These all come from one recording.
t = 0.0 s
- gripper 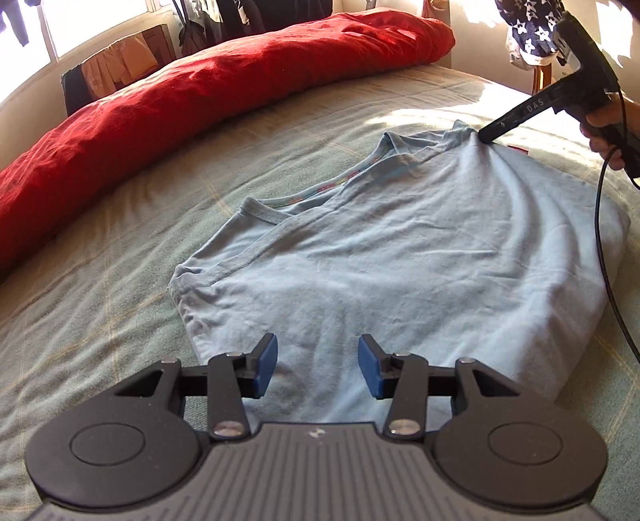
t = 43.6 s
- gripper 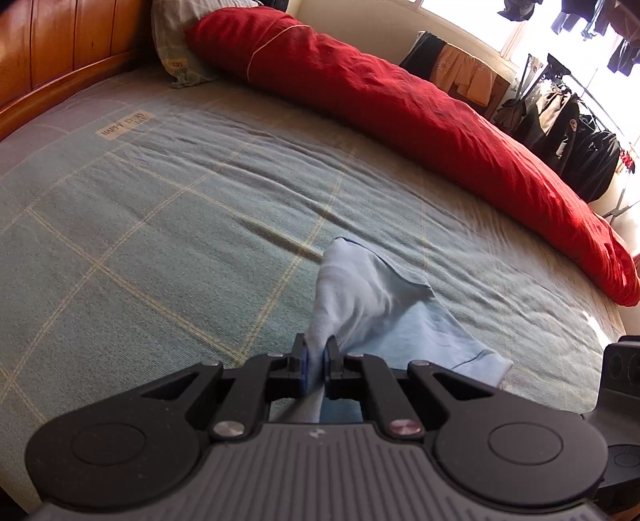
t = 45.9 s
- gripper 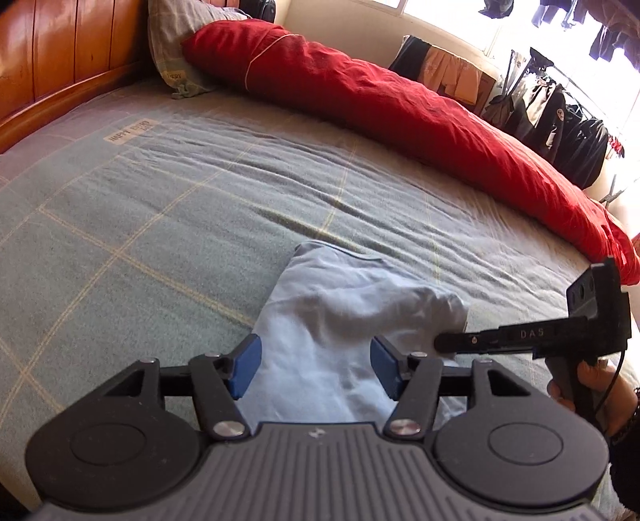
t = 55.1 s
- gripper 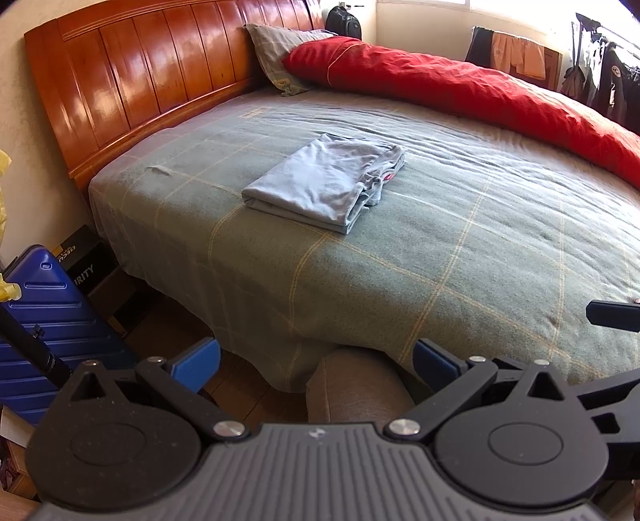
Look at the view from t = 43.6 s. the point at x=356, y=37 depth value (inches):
65.8
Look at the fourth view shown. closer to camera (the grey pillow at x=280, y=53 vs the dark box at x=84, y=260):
dark box
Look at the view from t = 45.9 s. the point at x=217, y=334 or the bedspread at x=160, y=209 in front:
point at x=217, y=334
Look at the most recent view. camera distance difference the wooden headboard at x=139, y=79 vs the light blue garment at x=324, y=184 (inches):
9.7
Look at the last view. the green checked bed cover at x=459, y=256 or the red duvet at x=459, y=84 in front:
green checked bed cover
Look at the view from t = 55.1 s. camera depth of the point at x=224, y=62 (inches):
37.0
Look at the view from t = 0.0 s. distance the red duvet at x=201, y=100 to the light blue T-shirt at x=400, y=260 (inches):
19.2
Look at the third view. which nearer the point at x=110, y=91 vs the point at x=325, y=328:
point at x=325, y=328
